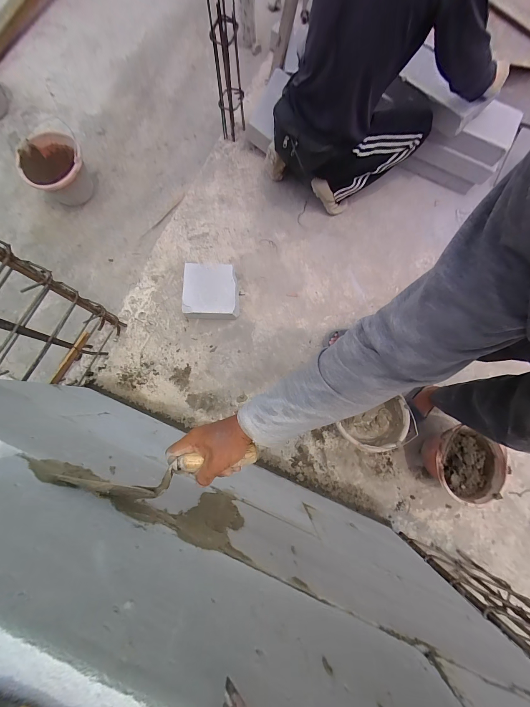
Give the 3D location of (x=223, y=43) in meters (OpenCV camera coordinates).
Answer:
(-0.157, -1.173, 1.015)

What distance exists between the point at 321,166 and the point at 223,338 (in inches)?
27.57

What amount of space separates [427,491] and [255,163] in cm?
154.6

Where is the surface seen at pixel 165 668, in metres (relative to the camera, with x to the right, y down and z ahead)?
(-0.070, 0.221, 0.188)

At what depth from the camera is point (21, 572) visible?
21.1cm

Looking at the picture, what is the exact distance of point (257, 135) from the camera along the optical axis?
1163mm

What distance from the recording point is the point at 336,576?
1.403ft

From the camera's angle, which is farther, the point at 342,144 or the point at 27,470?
the point at 342,144

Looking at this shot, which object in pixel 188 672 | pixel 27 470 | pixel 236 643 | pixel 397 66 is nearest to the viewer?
pixel 188 672

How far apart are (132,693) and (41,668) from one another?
0.190ft

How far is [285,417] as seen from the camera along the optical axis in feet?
1.163

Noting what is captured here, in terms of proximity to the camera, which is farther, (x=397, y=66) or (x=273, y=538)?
(x=397, y=66)

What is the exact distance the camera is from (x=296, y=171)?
38.04 inches

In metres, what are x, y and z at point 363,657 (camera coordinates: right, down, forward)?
(0.106, 0.328, 0.289)

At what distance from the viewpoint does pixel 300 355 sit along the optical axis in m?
1.075

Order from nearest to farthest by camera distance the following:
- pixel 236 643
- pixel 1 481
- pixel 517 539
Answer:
pixel 236 643 → pixel 1 481 → pixel 517 539

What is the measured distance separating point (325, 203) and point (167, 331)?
0.853 metres

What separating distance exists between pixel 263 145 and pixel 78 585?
1.472 metres

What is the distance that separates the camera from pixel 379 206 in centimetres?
119.8

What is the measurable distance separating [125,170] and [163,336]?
0.895m

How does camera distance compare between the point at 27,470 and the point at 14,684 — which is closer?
the point at 14,684

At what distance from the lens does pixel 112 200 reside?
128.2 cm

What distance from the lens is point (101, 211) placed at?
1.264 m
